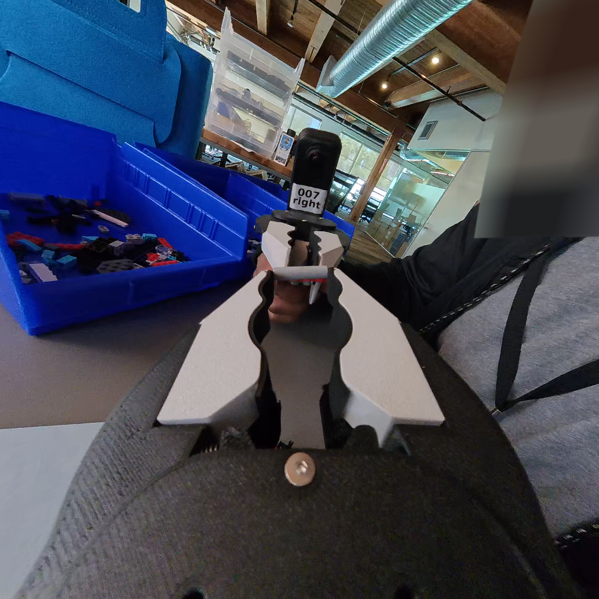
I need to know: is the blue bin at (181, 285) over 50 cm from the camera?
No
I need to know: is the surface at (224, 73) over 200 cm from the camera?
No
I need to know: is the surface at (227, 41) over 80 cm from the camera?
Yes
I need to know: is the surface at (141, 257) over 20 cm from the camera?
Yes
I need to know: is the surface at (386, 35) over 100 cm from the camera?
Yes
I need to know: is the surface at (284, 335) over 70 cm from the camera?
No
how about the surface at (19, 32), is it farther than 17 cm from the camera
Yes
